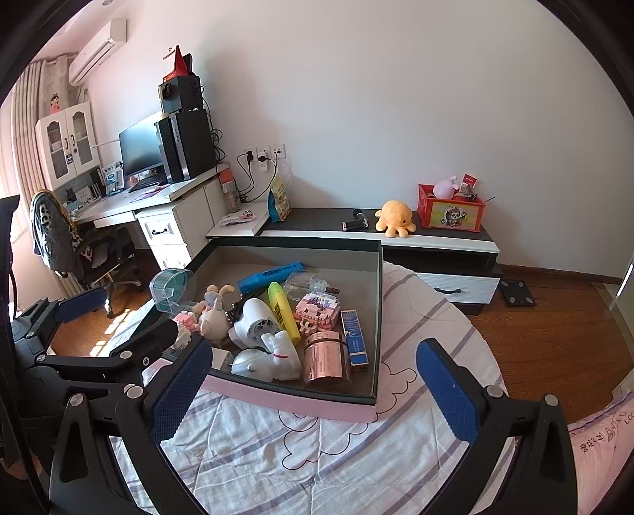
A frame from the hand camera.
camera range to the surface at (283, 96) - 1049 mm
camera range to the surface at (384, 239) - 1053 mm
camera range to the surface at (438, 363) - 90 mm
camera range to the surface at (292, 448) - 181 mm
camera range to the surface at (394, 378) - 228 mm
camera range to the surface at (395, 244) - 1026 mm
